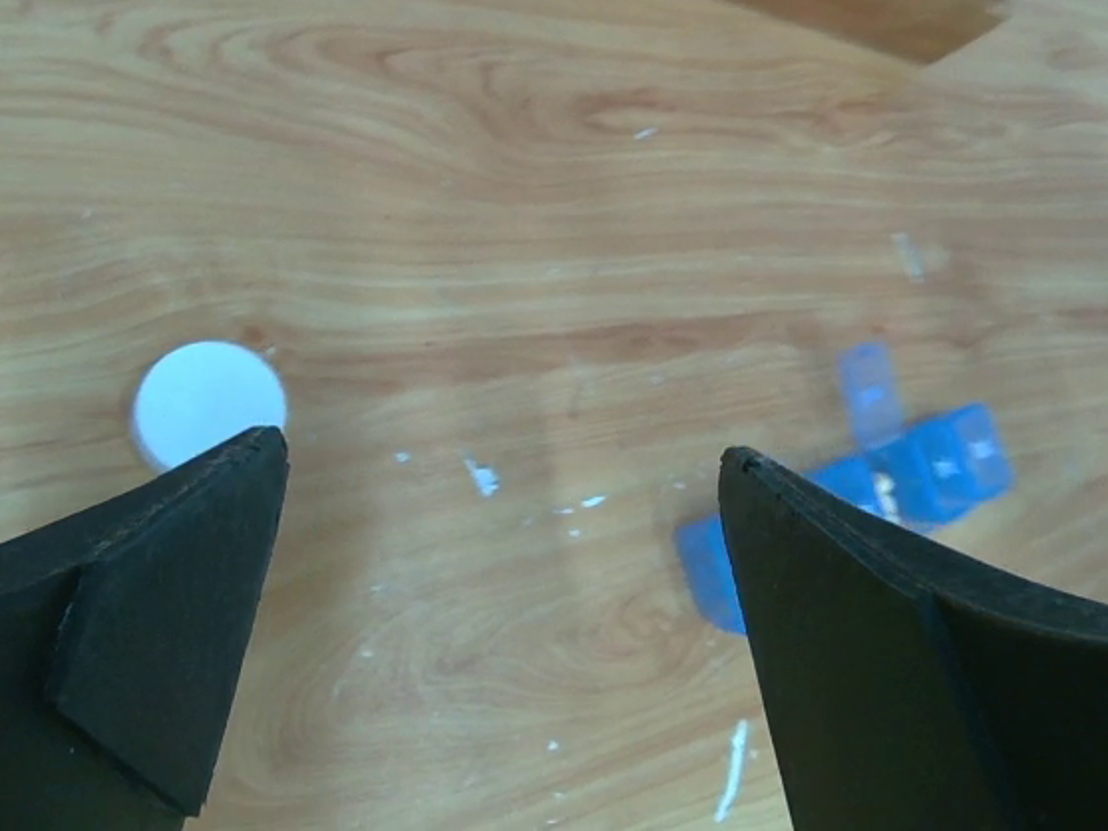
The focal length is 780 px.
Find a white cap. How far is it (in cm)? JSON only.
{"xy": [205, 392], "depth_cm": 20.9}
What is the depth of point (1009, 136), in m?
0.441
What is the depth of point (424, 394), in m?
0.250
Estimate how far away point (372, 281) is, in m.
0.251
